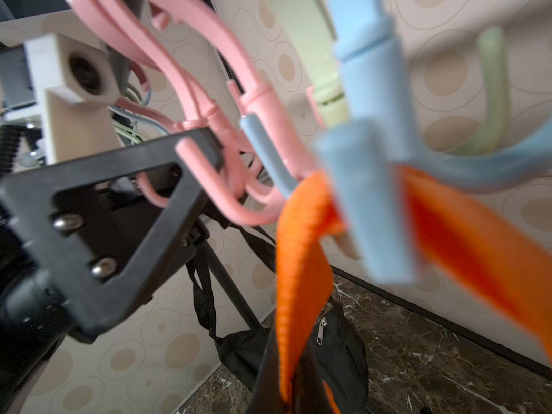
Operator: Tell me the distance from the camera to point (320, 388). No need to be exact. Use a full sentence.
Robot: From the look of it, point (320, 388) is 62 mm from the camera.
Operator: What is the depth value of point (156, 283)? No need to be exact. Use a full sentence.
Robot: The camera sees point (156, 283) at a depth of 108 mm.
Operator: How distant is point (40, 255) from point (91, 321)? No need to be exact. Tell me briefly.
Robot: Straight-line distance, point (91, 321) to point (40, 255): 31 mm.
Operator: What's the range from the camera to point (272, 96)? No need to be exact. Use a full sentence.
Robot: The distance from the camera to point (272, 96) comes out to 85 mm.
Operator: how far away is point (40, 255) from the camera in this shot
No need to be exact. Use a full sentence.
Robot: The depth of point (40, 255) is 95 mm.
